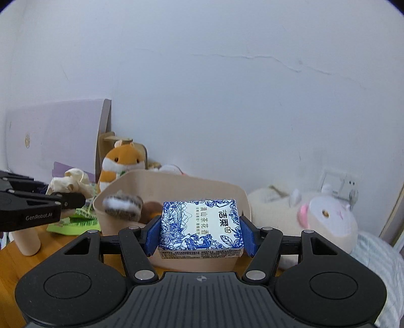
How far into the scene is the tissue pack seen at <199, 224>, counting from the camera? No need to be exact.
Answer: 5 inches
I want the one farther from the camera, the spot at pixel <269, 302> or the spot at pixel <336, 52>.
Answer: the spot at pixel <336, 52>
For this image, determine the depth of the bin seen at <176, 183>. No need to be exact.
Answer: 18 inches
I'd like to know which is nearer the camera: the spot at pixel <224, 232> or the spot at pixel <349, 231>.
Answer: the spot at pixel <224, 232>
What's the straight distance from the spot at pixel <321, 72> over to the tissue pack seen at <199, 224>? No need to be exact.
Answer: 22 inches
